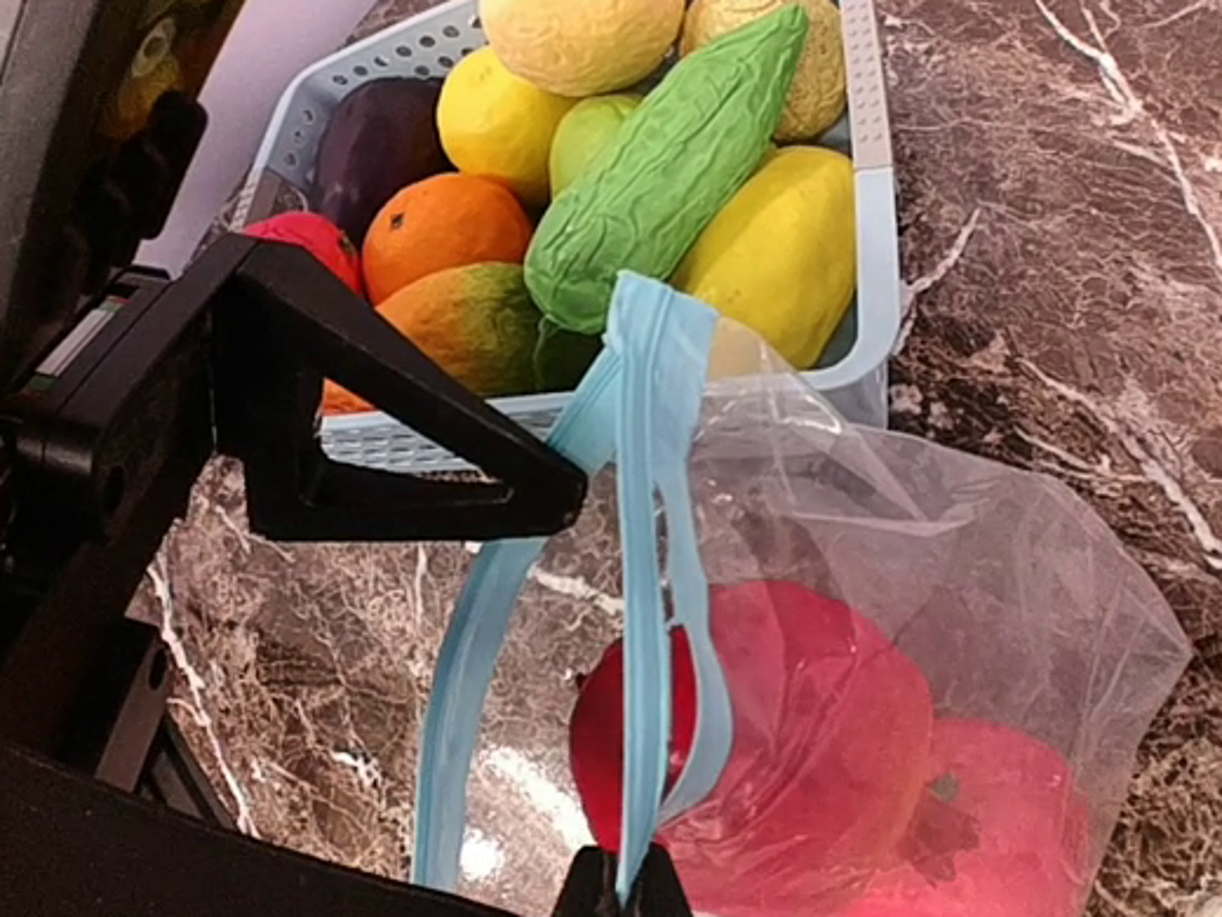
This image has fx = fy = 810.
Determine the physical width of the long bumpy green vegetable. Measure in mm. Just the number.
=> 40
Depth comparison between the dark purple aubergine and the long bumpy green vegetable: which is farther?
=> dark purple aubergine
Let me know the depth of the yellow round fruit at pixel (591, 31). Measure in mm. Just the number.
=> 247
